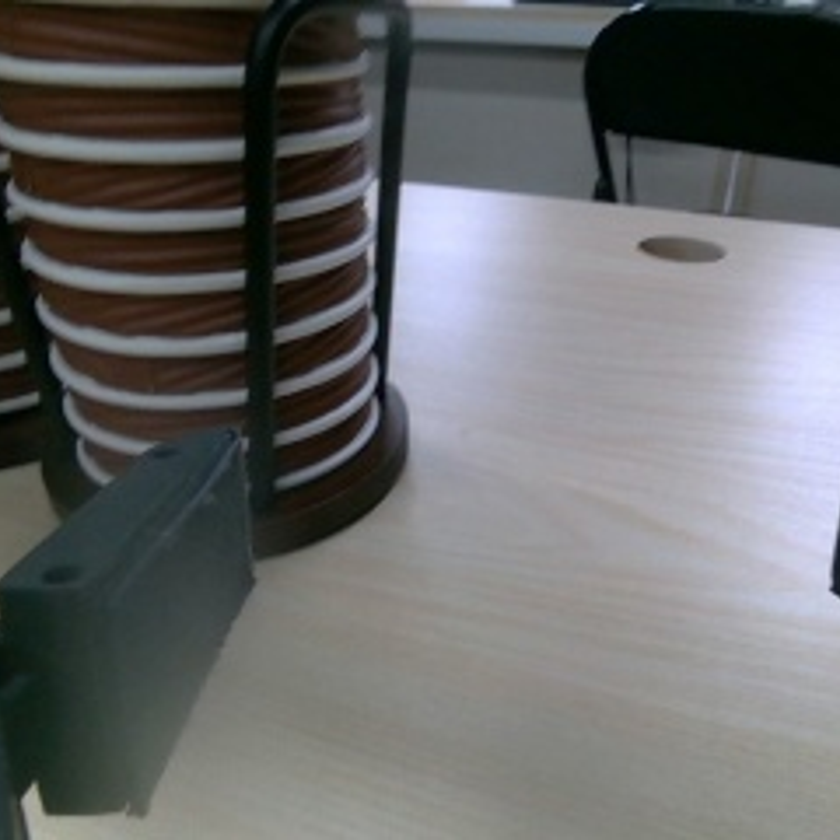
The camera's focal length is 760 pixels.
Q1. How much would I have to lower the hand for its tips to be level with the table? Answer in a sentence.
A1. The drop is 7.2 centimetres.

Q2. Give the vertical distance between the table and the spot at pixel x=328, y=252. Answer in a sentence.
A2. It's 7.6 centimetres up.

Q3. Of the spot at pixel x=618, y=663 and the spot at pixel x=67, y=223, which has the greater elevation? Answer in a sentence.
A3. It's the spot at pixel x=67, y=223.

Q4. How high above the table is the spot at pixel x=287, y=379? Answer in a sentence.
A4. Its height is 4.7 centimetres.

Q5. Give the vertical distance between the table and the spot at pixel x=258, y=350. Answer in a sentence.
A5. It's 5.9 centimetres up.

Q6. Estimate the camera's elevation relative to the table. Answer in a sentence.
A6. The camera is at 13.4 centimetres.

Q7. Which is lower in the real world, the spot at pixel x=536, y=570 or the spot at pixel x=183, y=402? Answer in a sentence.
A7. The spot at pixel x=536, y=570 is lower.

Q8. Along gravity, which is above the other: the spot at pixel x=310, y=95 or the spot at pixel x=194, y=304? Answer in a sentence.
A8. The spot at pixel x=310, y=95 is higher.

